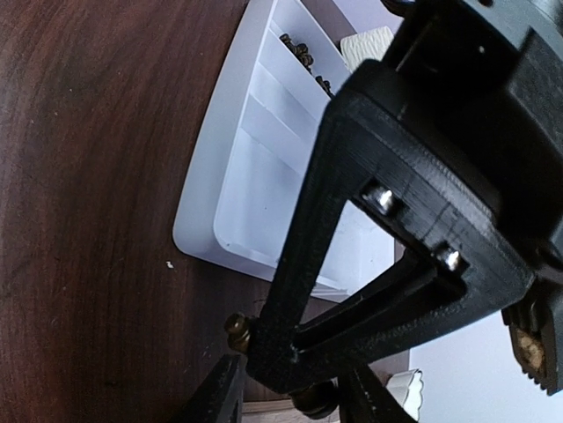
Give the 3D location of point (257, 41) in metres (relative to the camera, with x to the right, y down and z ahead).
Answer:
(-0.021, -0.125, 0.199)

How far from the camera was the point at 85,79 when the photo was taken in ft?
0.418

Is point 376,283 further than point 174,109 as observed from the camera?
No

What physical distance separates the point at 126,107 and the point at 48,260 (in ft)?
0.307

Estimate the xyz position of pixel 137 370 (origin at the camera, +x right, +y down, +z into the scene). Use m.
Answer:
(-0.080, 0.087, 0.131)

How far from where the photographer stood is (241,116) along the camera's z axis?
16.6cm

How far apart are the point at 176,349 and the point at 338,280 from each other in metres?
0.197

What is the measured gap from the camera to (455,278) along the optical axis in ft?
0.205

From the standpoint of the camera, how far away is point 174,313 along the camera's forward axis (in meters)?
0.158

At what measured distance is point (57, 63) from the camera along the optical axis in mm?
113

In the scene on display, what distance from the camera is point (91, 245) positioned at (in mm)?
125

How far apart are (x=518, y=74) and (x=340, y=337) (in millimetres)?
74

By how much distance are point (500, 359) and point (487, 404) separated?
0.339ft

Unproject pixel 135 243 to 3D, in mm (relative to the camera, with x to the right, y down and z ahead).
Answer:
(-81, 18, 145)

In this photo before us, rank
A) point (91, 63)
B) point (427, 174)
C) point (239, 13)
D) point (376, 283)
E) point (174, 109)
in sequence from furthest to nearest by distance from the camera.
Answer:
point (239, 13)
point (174, 109)
point (91, 63)
point (376, 283)
point (427, 174)

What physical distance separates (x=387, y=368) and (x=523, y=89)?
0.495 metres

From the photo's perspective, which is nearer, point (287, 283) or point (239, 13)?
point (287, 283)

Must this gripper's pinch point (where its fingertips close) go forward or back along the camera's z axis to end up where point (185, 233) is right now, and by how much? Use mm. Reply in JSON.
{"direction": "forward", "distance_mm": 62}

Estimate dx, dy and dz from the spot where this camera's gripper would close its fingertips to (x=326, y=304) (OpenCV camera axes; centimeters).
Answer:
(4.0, 4.2, 19.9)

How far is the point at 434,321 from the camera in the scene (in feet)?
0.211

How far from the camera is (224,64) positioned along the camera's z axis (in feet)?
0.701

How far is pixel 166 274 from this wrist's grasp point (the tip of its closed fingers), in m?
0.097

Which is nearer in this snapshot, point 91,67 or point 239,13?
point 91,67

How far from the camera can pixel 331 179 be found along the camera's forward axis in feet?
0.202

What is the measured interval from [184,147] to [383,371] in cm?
43.4

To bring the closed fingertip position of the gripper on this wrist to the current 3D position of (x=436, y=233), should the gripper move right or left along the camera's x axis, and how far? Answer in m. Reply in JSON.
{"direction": "right", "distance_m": 0.031}

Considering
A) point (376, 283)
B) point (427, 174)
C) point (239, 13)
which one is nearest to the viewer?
point (427, 174)
